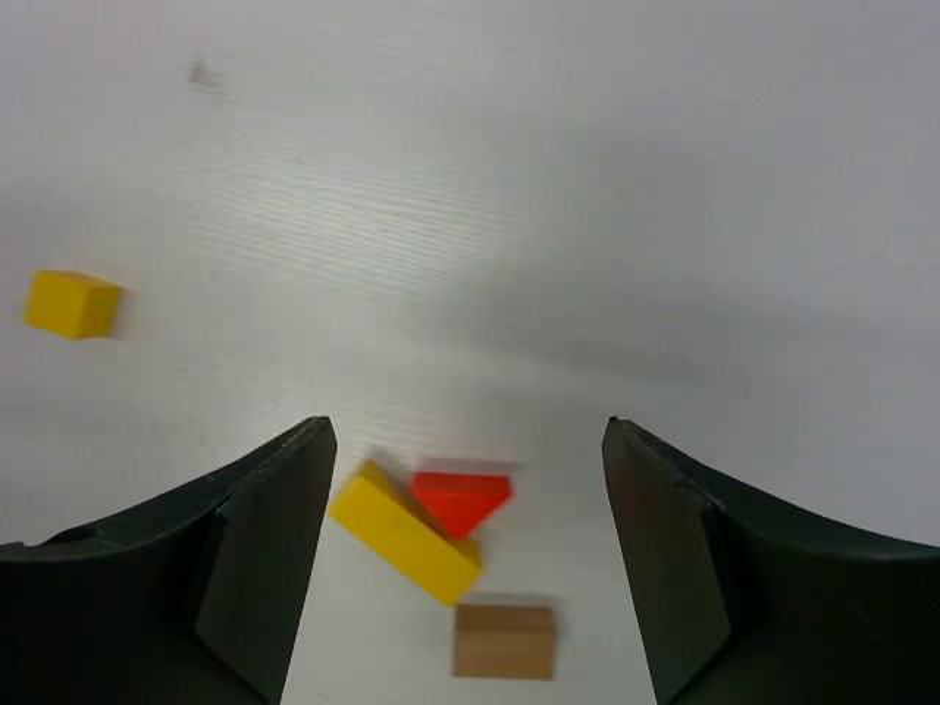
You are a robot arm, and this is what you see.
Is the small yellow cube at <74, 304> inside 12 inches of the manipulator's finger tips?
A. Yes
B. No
A

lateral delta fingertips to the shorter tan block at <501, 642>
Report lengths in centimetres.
right by 1.8 centimetres

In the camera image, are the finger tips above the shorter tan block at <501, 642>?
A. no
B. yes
B

